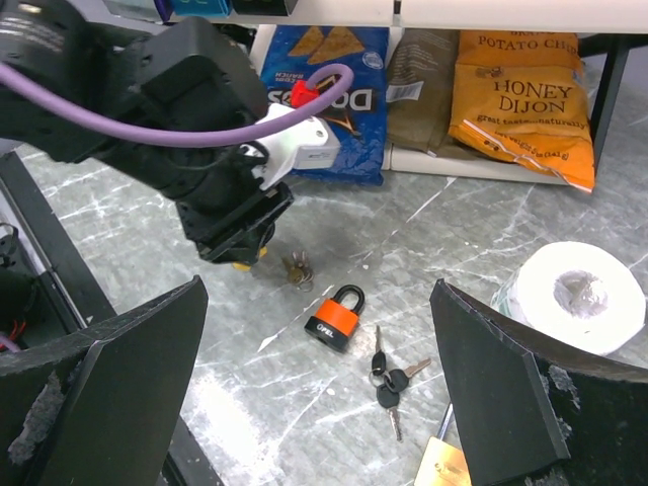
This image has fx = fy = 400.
Quick check: width of the padlock @ 331,326? Answer: 42 mm
Say the depth of the padlock @ 331,326. Answer: 414 mm
Say the depth of the thin key @ 388,399. Answer: 396 mm
